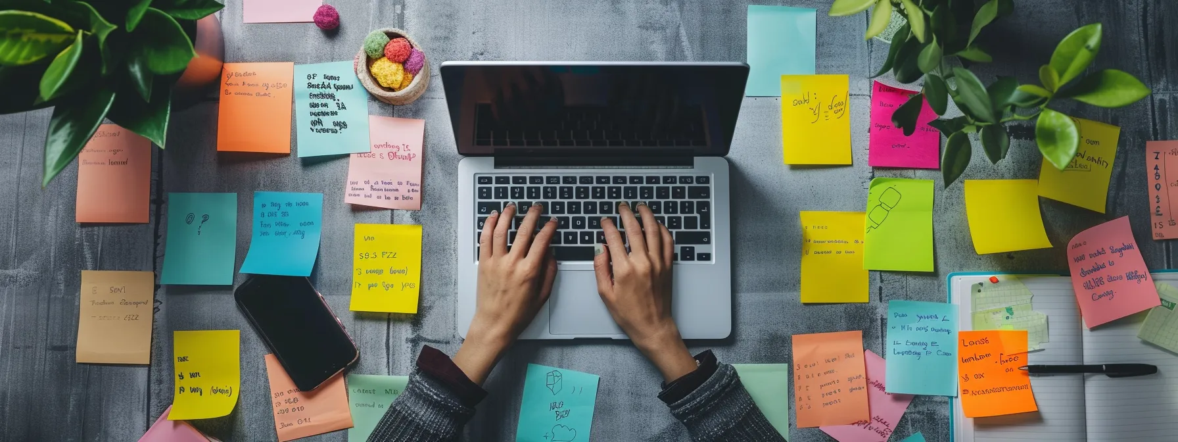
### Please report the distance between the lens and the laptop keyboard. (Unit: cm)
Approximately 73.7 cm

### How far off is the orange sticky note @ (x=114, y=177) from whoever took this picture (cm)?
Approximately 76.5 cm

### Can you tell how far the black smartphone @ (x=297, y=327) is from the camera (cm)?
Approximately 75.3 cm

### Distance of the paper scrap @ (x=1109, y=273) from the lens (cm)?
Approximately 74.6 cm

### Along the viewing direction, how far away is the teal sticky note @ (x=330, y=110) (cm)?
Approximately 76.3 cm

